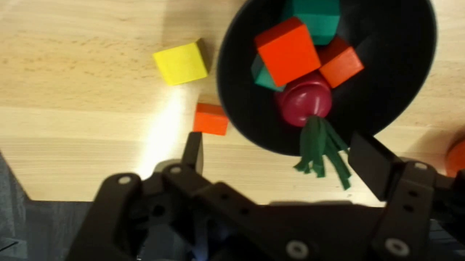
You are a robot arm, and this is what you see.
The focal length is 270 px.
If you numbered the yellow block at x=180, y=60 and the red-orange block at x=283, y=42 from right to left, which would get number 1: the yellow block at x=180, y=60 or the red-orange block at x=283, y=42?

the red-orange block

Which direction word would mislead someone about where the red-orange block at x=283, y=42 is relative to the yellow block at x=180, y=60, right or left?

left

